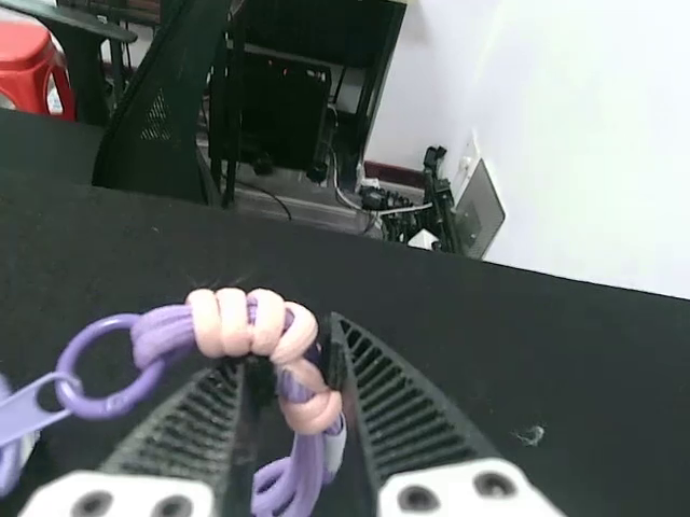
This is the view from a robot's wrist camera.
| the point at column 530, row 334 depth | 38.2 centimetres |
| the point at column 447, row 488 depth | 7.5 centimetres |
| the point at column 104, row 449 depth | 26.7 centimetres |
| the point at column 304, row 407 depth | 11.6 centimetres |
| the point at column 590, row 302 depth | 42.1 centimetres |
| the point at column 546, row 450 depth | 31.6 centimetres |
